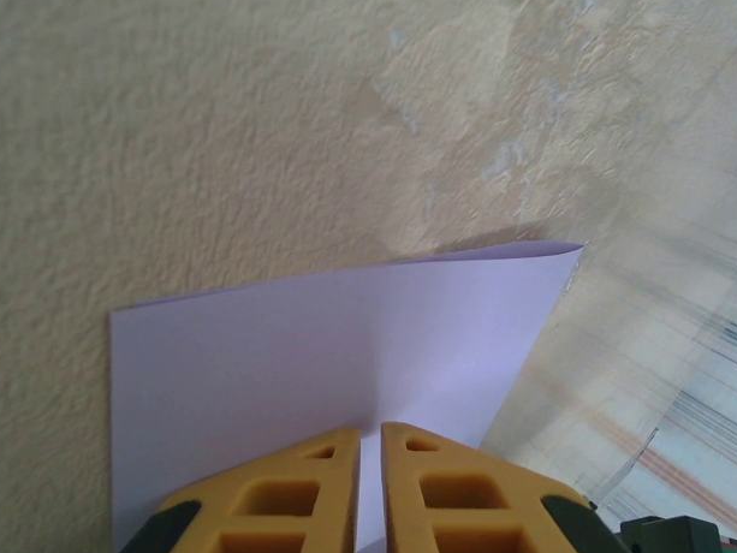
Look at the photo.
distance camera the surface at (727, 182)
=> 19.4 cm.
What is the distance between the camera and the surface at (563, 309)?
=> 13.8 cm.
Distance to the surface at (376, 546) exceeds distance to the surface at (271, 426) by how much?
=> 5.8 cm.
